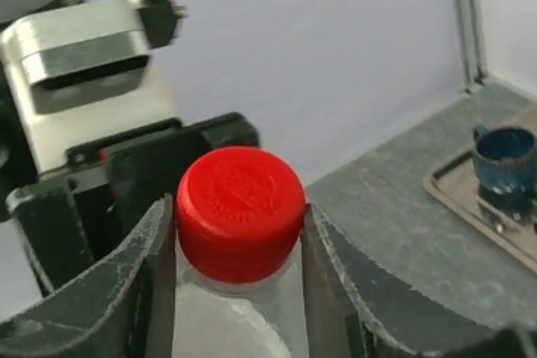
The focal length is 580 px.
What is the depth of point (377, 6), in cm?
90.0
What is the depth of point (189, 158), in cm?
23.2
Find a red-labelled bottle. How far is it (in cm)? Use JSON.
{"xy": [242, 346], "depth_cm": 17.2}
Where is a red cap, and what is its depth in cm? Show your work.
Position in the image: (242, 196)
Opposite edges: (240, 148), (240, 283)
Apparent size = 283 - 148 = 135 px
True size ≈ 3.4 cm
Depth = focal length · true size / apparent size = 580 · 3.4 / 135 = 14.6 cm
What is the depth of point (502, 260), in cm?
69.1
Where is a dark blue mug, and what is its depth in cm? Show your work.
Position in the image: (506, 152)
Opposite edges: (506, 195), (508, 127)
Apparent size = √((508 - 506)² + (195 - 127)²) = 68 px
True size ≈ 9.2 cm
Depth = focal length · true size / apparent size = 580 · 9.2 / 68 = 78.5 cm
